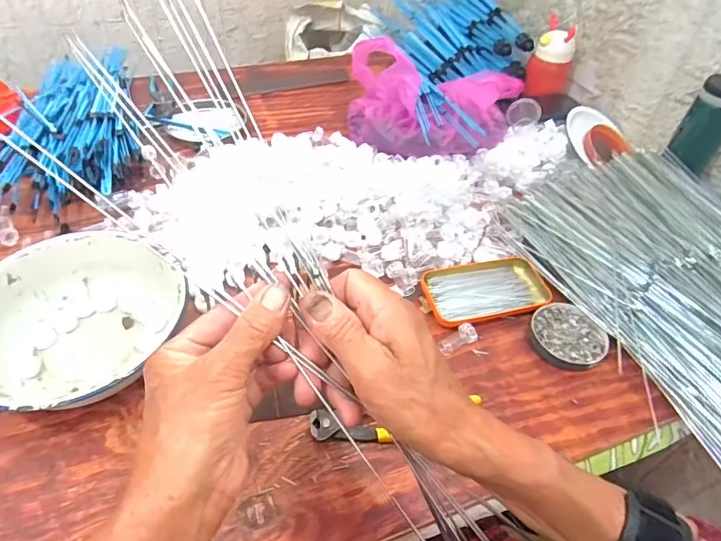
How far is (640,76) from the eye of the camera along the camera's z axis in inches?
31.01

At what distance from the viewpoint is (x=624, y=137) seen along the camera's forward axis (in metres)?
0.832

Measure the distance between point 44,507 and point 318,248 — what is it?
371 mm

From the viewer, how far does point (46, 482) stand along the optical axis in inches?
15.75

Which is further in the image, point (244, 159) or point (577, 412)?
point (244, 159)

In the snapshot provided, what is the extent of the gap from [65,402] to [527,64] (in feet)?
3.057

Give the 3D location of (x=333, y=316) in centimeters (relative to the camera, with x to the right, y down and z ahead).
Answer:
(-1.6, 2.7, 28.4)

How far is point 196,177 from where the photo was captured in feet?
2.203

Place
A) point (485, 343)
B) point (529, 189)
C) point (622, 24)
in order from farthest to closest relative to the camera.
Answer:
point (622, 24)
point (529, 189)
point (485, 343)

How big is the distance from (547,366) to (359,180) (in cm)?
34.5

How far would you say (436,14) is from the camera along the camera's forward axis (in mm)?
1043

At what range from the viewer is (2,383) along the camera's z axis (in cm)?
44.5

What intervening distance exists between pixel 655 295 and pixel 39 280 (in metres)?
0.691

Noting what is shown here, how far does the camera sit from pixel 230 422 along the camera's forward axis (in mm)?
243

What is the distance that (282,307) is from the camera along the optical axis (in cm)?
28.2

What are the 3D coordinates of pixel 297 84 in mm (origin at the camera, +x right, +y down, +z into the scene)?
(-123, -360, 929)

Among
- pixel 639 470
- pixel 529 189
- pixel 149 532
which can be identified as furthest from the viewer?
pixel 639 470

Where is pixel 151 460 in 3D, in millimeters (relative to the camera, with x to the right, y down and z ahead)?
(-101, 92, 228)

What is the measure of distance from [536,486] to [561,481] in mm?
15

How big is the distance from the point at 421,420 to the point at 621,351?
371 mm

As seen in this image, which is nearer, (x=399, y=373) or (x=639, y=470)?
(x=399, y=373)

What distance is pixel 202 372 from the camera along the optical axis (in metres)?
0.245

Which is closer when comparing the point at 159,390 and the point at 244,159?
the point at 159,390
